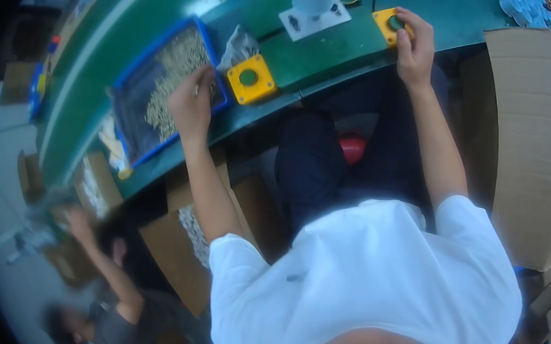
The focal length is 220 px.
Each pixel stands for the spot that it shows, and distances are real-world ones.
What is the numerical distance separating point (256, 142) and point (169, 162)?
706 millimetres

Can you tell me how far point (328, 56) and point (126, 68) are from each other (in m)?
0.527

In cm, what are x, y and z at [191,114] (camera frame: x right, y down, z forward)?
(-13.8, -9.3, 32.2)

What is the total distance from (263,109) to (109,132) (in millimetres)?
472

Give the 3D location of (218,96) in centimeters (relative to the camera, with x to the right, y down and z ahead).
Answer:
(-11.2, -14.3, 38.4)

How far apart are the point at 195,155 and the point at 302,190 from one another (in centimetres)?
25.0

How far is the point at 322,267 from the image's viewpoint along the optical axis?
310 mm

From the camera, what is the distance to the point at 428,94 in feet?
0.941

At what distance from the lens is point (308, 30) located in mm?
272

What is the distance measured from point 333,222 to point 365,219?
0.068 m

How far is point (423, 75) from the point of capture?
0.874 feet

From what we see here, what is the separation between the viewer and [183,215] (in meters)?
0.988

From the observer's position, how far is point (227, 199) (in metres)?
0.442

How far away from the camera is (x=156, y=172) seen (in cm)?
48.8

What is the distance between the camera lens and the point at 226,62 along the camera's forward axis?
349 mm

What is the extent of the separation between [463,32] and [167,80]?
26.33 inches

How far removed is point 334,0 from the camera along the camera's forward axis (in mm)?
247

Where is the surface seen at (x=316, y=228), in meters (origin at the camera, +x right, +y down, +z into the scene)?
(0.086, 0.119, 0.435)
